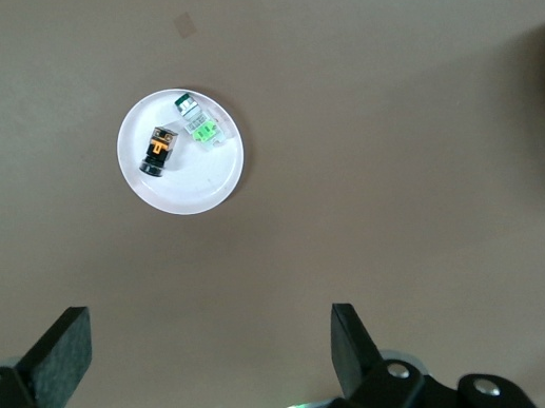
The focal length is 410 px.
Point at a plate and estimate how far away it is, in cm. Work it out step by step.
Position in the image: (185, 192)
Edge pixels: (117, 151), (244, 151)
Apparent size = 244 - 117 = 127 px
Real size: about 18.6 cm
Distance = focal length * real size / apparent size = 410 * 18.6 / 127 = 60.0 cm
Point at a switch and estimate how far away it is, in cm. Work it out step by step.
Position in the image: (158, 150)
Edge pixels: (150, 175), (166, 129)
Apparent size = sqrt((166 - 150)^2 + (175 - 129)^2) = 49 px
Real size: about 7.0 cm
Distance = focal length * real size / apparent size = 410 * 7.0 / 49 = 58.6 cm
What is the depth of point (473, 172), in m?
0.56
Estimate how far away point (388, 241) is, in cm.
59.9
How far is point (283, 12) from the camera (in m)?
0.54
